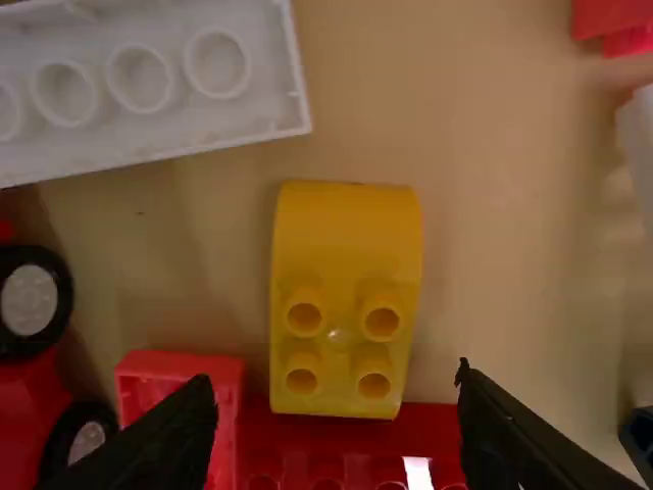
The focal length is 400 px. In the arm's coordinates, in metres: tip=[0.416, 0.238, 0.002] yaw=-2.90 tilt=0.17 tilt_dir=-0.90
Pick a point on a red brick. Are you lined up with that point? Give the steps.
Red brick: at (317, 440)
Where the gripper would land: (337, 389)
Gap right in the image ~ -0.006 m
Gap up in the image ~ -0.019 m
Image right, in the arm's axes = (cos(yaw), sin(yaw)) = (cos(-2.90), sin(-2.90)) = (-0.971, -0.239)
Image up, in the arm's axes = (-sin(yaw), cos(yaw)) = (0.239, -0.971)
Move = gap right * image right + gap up * image up = -0.006 * (-0.971, -0.239) + (-0.019) * (0.239, -0.971) = (0.001, 0.020) m
Goal = tip + move = (0.416, 0.238) + (0.001, 0.020) = (0.417, 0.258) m
Distance to move = sqrt(0.001**2 + 0.020**2) = 0.02002 m
Lined up (within 0.02 m)? 0.02002 >= 0.02, so no
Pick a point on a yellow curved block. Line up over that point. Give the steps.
Yellow curved block: at (347, 240)
Where the gripper would land: (337, 389)
Gap right in the image ~ 0.002 m
Gap up in the image ~ 0.038 m
Image right, in the arm's axes = (cos(yaw), sin(yaw)) = (cos(-2.90), sin(-2.90)) = (-0.971, -0.239)
Image up, in the arm's axes = (-sin(yaw), cos(yaw)) = (0.239, -0.971)
Move = gap right * image right + gap up * image up = 0.002 * (-0.971, -0.239) + 0.038 * (0.239, -0.971) = (0.007, -0.037) m
Goal = tip + move = (0.416, 0.238) + (0.007, -0.037) = (0.423, 0.201) m
Distance to move = sqrt(0.007**2 + (-0.037)**2) = 0.038 m
Lined up to begin with (within 0.02 m)? 0.038 >= 0.02, so no
